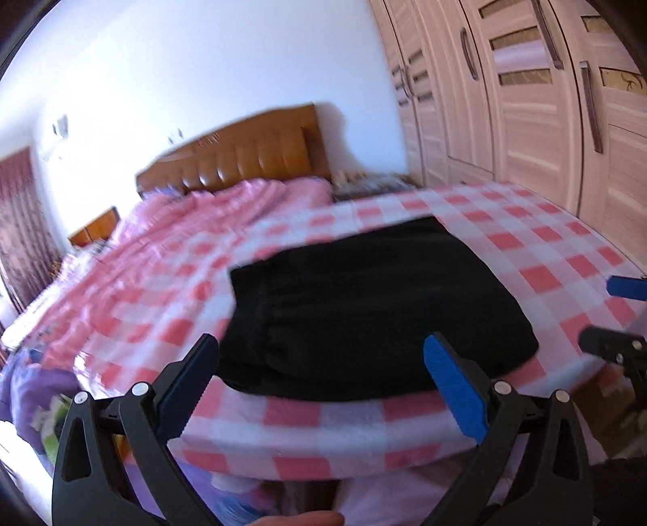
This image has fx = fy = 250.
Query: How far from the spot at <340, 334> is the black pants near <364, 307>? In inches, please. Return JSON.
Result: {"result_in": 1.3}
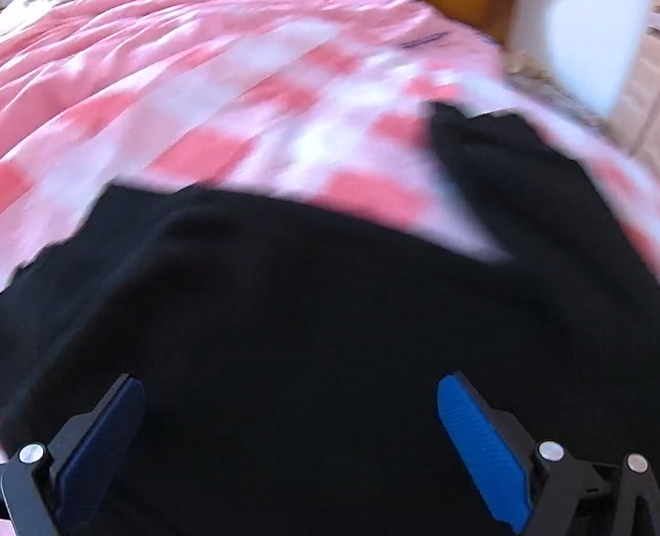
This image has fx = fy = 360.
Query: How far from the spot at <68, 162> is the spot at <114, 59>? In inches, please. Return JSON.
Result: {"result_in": 10.6}
